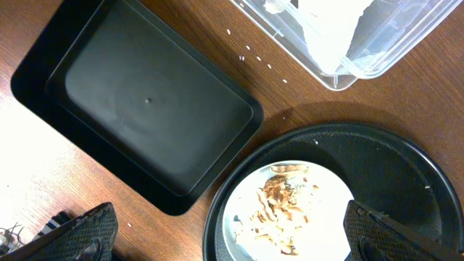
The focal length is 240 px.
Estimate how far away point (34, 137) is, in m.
0.333
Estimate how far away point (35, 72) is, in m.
0.303
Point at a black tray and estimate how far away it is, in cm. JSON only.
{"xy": [113, 79], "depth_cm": 32.2}
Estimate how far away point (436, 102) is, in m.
0.322
